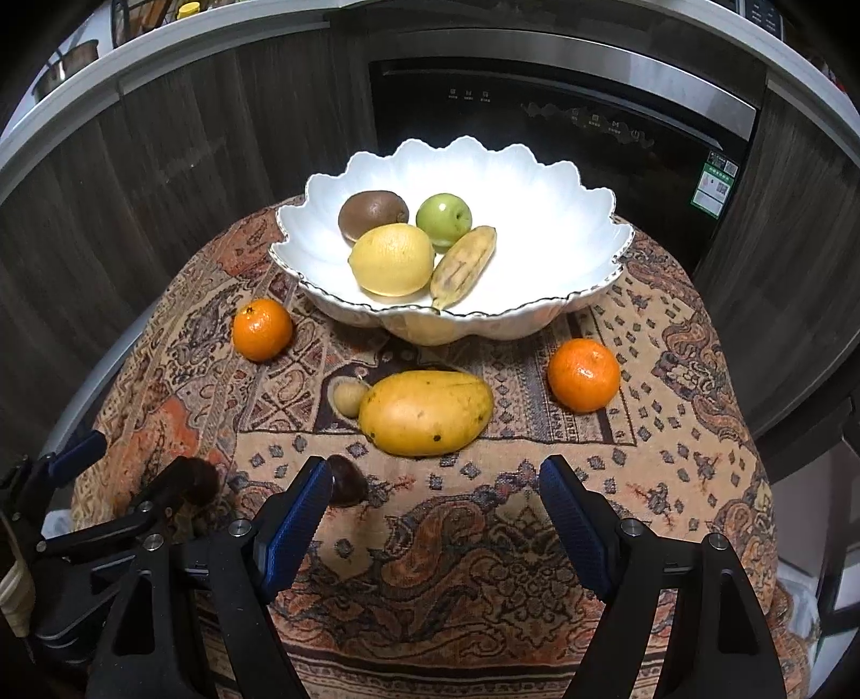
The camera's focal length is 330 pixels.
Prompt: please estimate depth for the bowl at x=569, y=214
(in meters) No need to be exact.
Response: That's 0.27 meters.

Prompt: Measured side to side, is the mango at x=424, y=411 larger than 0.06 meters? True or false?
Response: False.

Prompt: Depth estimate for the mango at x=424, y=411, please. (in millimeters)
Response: About 168 millimeters from the camera.

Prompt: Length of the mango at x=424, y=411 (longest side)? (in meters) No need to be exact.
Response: Around 0.07 meters, longest side.

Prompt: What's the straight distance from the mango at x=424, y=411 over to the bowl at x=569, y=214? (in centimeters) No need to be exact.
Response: I'd say 23 centimeters.

